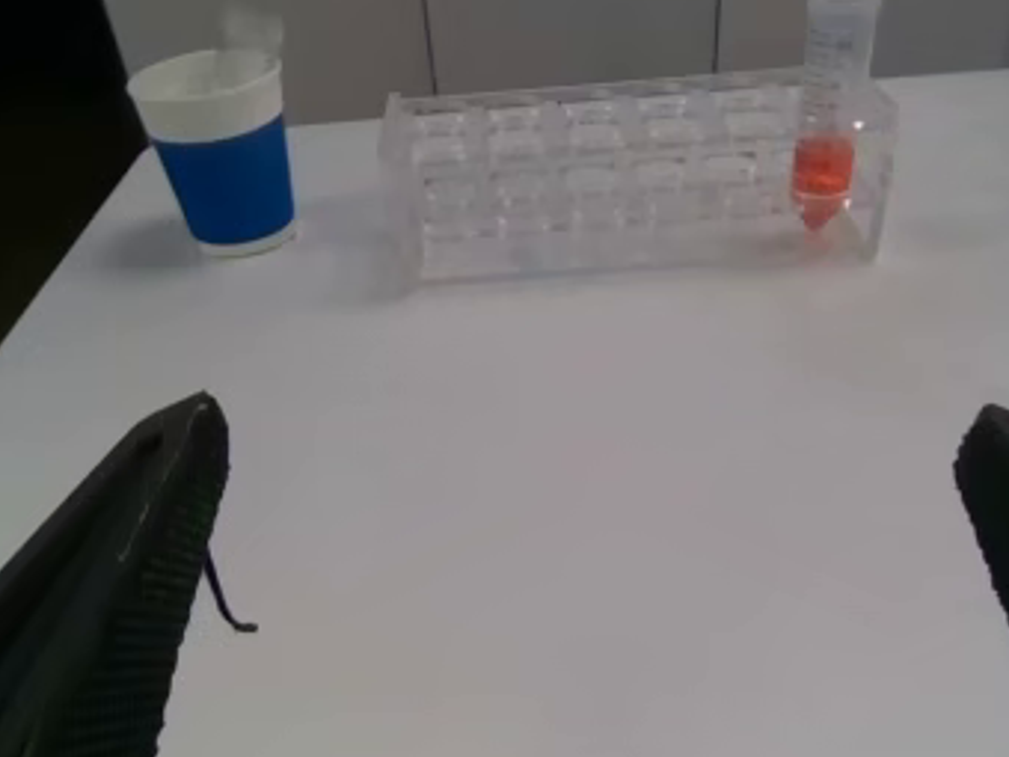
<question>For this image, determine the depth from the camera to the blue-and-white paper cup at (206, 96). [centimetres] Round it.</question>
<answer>46cm</answer>
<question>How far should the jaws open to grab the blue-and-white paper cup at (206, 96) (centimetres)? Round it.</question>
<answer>6cm</answer>
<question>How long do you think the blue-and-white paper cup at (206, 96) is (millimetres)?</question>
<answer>108mm</answer>
